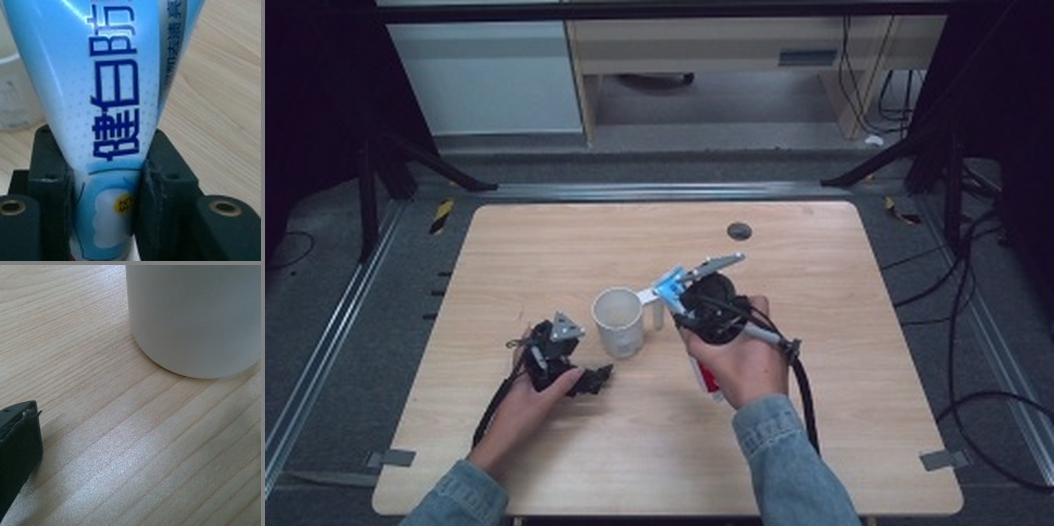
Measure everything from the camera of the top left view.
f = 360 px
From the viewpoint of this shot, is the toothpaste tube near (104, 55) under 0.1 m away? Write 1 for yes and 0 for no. 1
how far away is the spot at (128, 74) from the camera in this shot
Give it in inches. 3.0 in
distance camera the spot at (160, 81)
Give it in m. 0.080 m
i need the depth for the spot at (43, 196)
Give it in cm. 7.4 cm
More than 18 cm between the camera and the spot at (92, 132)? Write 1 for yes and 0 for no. 0
